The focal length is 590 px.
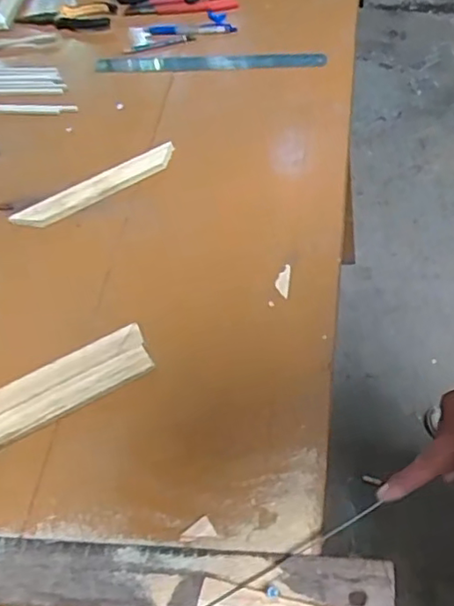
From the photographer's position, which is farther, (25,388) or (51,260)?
(51,260)

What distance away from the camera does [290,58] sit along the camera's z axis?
819mm

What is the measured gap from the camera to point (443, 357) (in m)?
1.353

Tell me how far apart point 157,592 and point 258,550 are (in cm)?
8.1

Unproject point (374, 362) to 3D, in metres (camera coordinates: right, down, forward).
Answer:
(0.352, 0.138, 1.367)

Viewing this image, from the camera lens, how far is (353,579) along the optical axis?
45.5cm

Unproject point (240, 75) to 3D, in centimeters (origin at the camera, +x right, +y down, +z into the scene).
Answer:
(2.3, -31.7, 82.3)

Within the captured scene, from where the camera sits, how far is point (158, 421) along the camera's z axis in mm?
569

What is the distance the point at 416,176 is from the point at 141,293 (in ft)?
4.176

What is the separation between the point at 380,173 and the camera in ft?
5.651

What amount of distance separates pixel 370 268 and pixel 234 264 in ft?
3.169

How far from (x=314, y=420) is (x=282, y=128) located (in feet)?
1.285

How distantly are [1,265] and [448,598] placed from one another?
101.3cm

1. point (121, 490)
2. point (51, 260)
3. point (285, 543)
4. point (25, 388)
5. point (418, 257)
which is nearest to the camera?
point (285, 543)

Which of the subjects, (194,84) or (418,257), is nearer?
(194,84)

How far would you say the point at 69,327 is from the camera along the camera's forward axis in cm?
65.9

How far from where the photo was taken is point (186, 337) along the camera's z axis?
2.037 feet

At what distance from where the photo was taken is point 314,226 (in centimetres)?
68.6

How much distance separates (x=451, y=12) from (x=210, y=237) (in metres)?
1.897

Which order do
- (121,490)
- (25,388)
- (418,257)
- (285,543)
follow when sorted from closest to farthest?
(285,543)
(121,490)
(25,388)
(418,257)

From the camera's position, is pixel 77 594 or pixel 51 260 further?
pixel 51 260

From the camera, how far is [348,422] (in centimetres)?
132.0

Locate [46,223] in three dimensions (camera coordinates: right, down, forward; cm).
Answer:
(-19.6, -9.3, 72.2)
